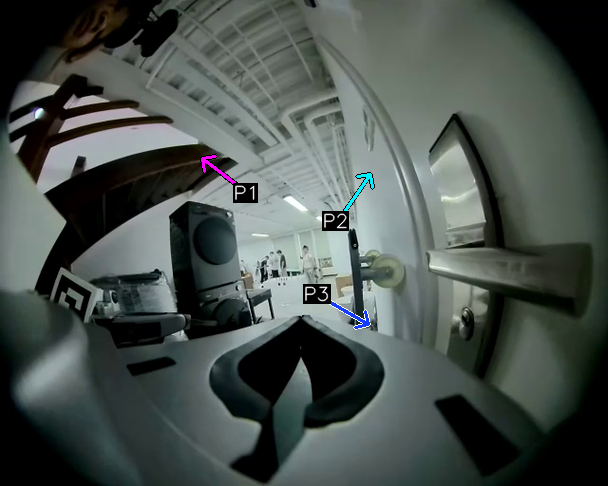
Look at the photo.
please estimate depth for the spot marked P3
Approx. 1.99 metres.

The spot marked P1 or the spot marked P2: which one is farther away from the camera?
The spot marked P1.

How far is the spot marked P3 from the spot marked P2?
Approx. 2.17 metres.

